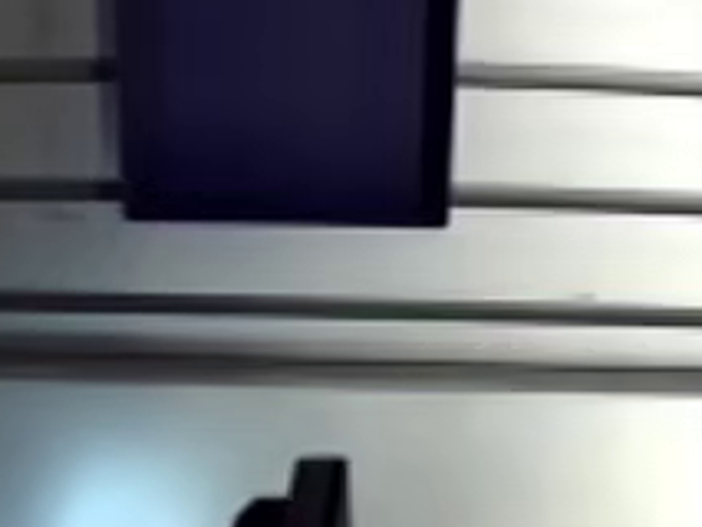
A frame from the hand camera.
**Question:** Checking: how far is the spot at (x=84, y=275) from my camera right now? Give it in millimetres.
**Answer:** Approximately 527 millimetres.

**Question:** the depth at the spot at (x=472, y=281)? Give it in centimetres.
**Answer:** The depth is 51.9 centimetres.

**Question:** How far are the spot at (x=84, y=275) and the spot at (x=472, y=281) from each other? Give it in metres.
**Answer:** approx 0.163 metres

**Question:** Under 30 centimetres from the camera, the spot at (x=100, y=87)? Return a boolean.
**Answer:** False

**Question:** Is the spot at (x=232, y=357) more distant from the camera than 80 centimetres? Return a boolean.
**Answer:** False

